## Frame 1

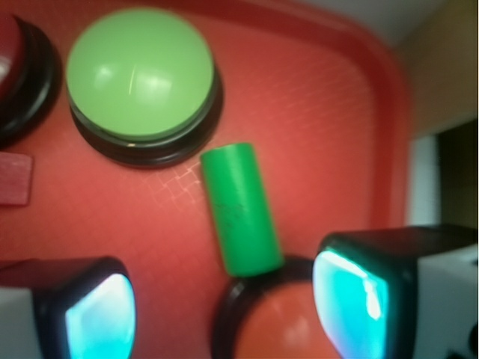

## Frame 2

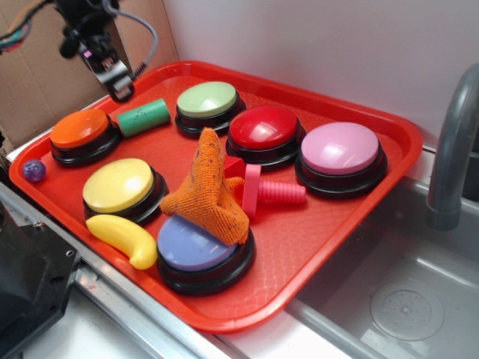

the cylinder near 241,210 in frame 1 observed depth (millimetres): 115
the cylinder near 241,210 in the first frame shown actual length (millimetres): 62
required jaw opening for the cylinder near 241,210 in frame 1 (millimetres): 27
